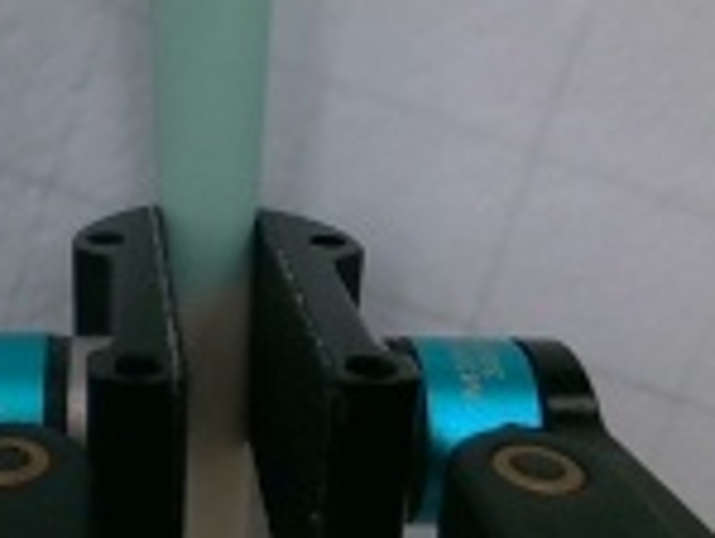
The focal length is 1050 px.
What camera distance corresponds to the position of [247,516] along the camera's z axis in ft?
0.32

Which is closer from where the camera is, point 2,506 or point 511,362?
point 2,506

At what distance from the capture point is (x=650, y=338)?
0.12m

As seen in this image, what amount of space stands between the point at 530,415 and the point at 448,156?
0.04 meters

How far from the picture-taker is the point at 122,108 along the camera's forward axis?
105mm

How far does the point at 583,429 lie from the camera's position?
0.08m

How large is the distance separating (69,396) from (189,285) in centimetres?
2.1

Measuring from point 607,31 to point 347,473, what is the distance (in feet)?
0.21

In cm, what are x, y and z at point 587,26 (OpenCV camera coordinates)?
(2.3, -2.5, 11.7)

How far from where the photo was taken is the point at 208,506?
96 millimetres

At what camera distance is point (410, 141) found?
0.376 ft

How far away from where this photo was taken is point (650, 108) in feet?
0.39

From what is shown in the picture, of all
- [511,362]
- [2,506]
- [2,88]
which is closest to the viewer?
[2,506]

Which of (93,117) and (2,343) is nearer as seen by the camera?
(2,343)

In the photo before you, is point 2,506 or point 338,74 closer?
point 2,506

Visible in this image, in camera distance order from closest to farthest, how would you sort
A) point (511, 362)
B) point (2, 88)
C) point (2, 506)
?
point (2, 506), point (511, 362), point (2, 88)

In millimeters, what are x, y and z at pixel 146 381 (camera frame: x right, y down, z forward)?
(-15, 8, 72)

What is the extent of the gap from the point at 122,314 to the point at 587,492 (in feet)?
0.11

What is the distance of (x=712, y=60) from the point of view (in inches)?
4.73

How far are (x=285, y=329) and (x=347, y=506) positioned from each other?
1.5 cm

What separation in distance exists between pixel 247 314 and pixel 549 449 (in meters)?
0.03

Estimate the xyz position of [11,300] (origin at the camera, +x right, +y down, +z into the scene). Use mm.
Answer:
(-37, 3, 108)

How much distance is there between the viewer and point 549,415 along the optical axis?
0.267 ft
